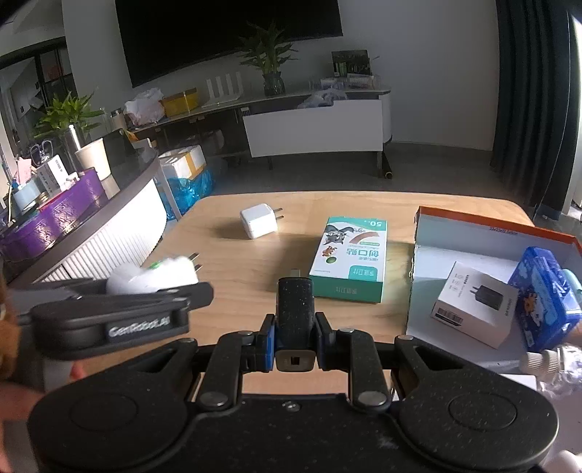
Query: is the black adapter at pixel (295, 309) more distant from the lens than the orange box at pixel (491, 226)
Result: no
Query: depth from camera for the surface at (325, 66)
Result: approx. 116.6 cm
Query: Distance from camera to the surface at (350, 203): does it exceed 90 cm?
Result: no
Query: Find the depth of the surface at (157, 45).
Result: approx. 109.2 cm
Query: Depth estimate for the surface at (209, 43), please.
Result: approx. 109.7 cm
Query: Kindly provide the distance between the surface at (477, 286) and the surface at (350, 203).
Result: approx. 22.6 cm
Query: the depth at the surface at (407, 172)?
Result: approx. 123.6 cm
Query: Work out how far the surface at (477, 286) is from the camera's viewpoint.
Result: approx. 19.8 cm
